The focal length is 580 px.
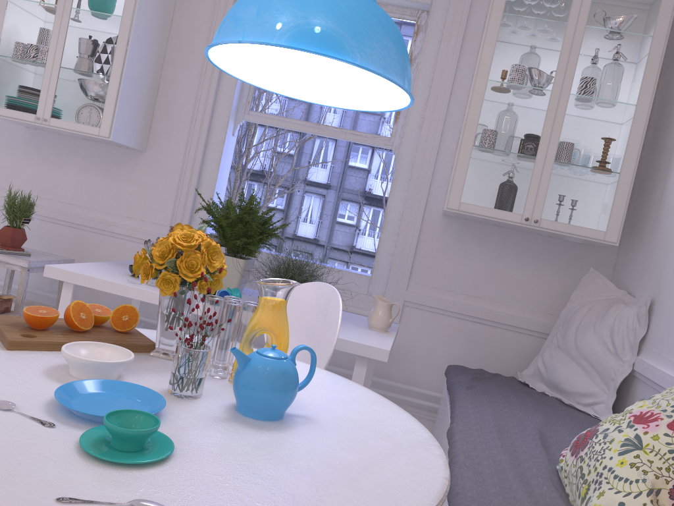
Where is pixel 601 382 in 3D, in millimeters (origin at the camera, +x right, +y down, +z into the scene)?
(1167, 570, 2572)

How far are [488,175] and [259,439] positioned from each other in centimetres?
206

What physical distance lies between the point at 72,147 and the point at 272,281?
2.69 metres

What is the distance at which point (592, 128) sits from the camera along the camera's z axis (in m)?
2.73

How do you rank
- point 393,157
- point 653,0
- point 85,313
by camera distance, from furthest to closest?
point 393,157, point 653,0, point 85,313

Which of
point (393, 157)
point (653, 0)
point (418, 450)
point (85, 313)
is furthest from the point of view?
point (393, 157)

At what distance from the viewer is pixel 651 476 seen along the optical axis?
1.23 metres

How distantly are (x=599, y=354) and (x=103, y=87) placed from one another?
9.22 feet

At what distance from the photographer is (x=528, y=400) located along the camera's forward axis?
8.33 feet

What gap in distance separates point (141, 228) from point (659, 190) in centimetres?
279

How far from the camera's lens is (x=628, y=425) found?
1.39 m

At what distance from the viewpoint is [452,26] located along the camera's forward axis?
10.5 ft

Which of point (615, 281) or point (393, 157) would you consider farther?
point (393, 157)

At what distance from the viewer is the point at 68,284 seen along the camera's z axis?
2.53m

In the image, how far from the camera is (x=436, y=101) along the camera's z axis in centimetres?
323

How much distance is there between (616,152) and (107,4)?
2.69 m

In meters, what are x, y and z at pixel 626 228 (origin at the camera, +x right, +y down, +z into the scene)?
(1.51, -0.13, 3.06)

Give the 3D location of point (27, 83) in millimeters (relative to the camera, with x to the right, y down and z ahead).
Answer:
(-1686, -925, 3185)

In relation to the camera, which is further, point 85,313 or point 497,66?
point 497,66

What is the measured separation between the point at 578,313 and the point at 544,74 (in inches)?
45.8

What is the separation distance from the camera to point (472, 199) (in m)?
2.82

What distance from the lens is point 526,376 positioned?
2995 mm

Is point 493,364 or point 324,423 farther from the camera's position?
point 493,364
